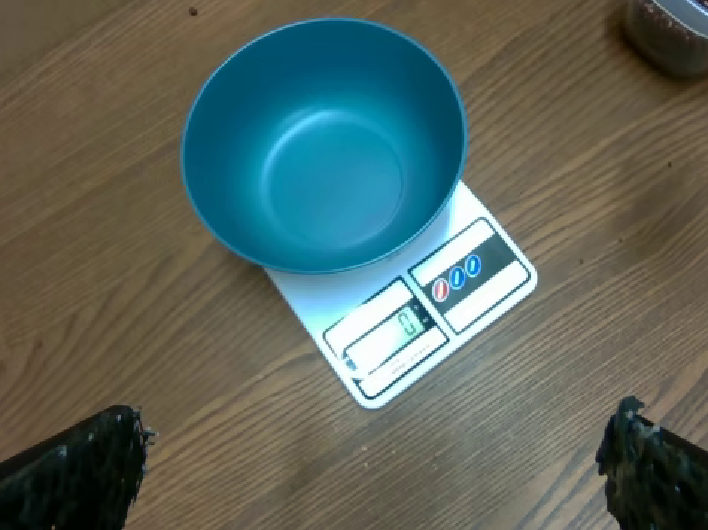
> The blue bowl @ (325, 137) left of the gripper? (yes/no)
yes
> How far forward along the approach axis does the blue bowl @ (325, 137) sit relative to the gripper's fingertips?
28.4cm
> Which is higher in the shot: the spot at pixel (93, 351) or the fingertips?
the spot at pixel (93, 351)
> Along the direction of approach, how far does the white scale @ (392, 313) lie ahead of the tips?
21.1cm
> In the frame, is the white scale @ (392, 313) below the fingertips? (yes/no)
no
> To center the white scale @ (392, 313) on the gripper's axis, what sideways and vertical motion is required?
1.0cm right / 10.4cm down
